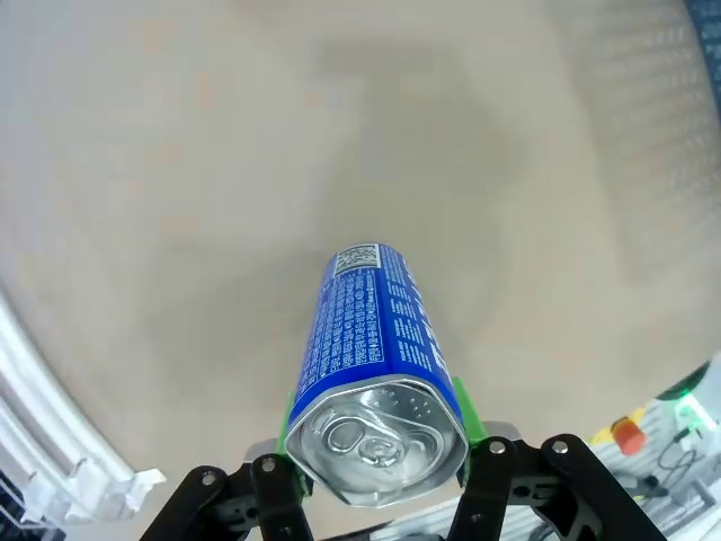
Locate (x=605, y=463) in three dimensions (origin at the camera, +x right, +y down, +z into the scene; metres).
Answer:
(0.389, 0.283, 0.550)

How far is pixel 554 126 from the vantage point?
0.746ft

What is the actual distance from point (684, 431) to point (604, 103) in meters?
0.54

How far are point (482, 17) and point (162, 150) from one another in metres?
0.21

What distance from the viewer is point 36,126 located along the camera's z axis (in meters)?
0.20

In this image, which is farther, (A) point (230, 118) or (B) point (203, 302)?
(B) point (203, 302)

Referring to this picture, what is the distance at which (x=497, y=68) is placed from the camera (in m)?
0.21

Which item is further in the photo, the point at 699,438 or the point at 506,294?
the point at 699,438

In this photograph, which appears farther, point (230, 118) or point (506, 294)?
point (506, 294)

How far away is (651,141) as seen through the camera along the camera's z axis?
0.23 meters

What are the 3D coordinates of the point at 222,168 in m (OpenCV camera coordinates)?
(-0.090, -0.075, 0.231)

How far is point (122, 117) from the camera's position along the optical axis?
0.697ft

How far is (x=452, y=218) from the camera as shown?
24.9cm

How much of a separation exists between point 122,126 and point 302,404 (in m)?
0.22

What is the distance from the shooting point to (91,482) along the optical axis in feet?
0.99

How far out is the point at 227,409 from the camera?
30.1cm

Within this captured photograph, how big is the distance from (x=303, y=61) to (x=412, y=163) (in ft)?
0.29
